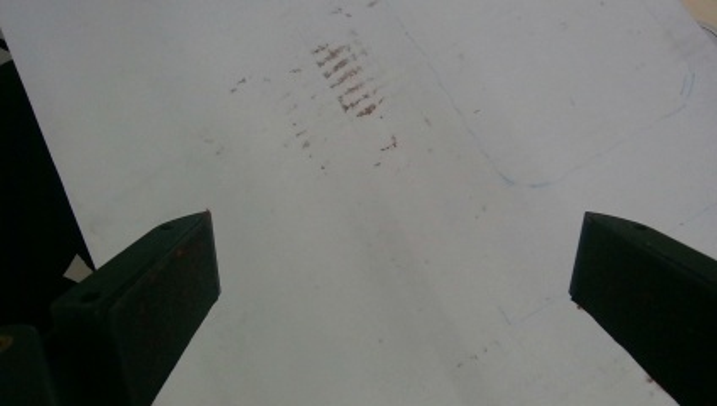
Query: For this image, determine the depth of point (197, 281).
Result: Maybe 8.3 cm.
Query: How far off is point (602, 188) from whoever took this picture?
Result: Estimated at 27.2 cm.
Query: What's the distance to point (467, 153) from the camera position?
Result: I'd say 28.0 cm.
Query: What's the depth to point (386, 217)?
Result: Around 27.4 cm.
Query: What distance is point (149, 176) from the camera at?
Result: Approximately 28.7 cm.
